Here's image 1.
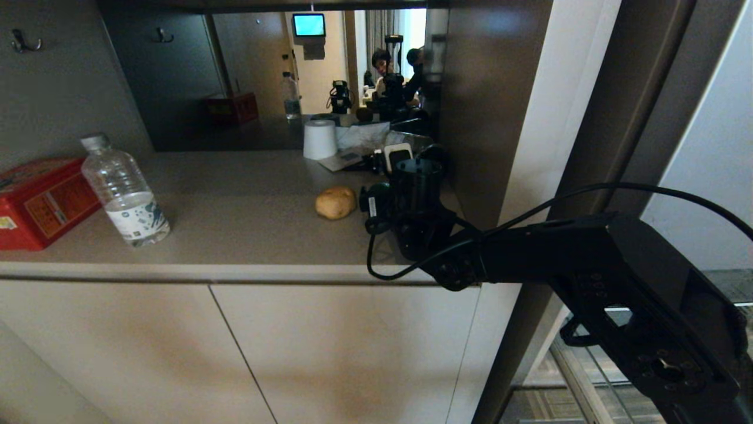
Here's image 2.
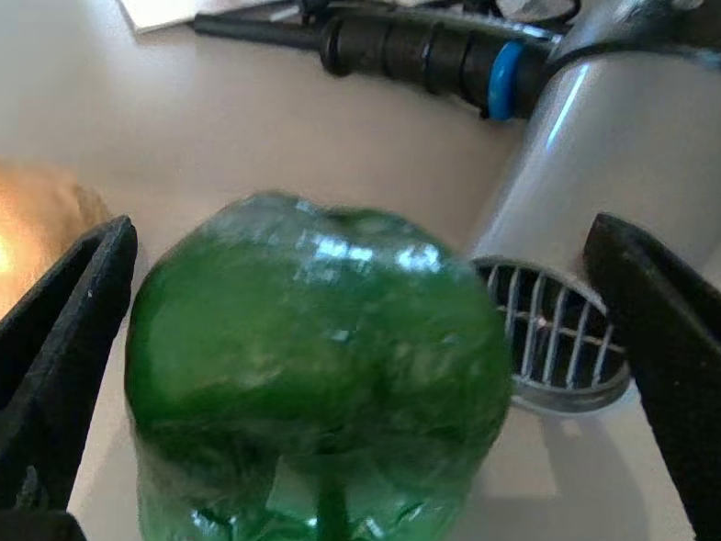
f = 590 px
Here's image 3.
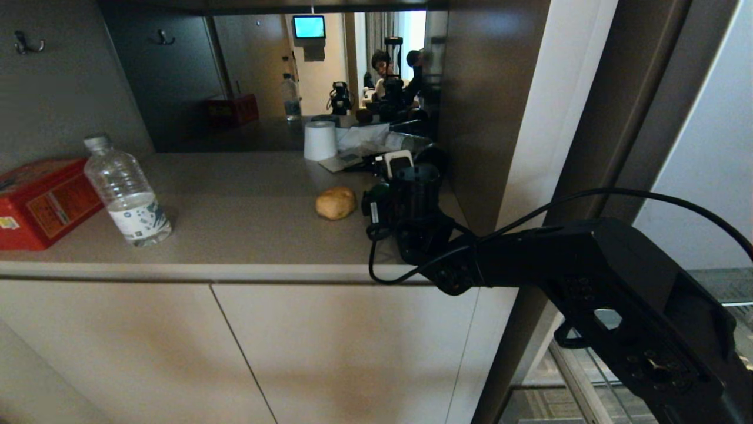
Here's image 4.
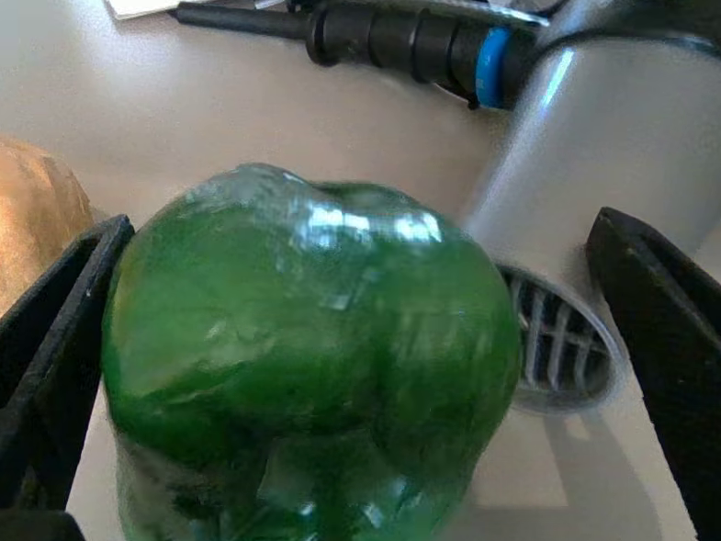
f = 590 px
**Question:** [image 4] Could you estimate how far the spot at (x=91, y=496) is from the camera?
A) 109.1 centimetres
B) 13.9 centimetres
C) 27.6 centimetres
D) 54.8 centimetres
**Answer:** B

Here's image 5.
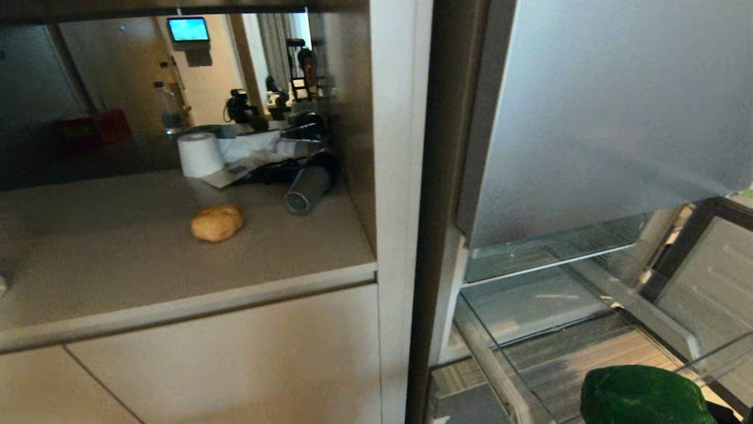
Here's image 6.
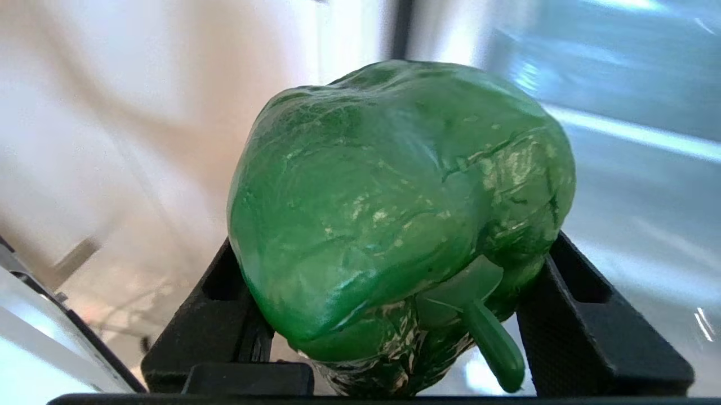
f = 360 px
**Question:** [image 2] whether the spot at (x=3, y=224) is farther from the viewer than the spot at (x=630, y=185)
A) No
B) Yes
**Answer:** A

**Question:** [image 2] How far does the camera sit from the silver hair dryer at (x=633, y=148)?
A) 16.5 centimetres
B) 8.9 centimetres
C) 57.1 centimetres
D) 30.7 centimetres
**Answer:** A

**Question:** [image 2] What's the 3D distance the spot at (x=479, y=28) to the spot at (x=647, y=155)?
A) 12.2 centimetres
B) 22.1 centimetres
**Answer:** A

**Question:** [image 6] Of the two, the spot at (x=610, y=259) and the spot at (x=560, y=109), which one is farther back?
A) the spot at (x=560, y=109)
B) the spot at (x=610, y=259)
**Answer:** B

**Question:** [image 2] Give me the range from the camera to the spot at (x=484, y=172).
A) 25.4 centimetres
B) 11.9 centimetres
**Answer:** A

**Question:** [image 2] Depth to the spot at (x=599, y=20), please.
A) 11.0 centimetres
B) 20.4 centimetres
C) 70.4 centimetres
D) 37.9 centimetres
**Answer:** B

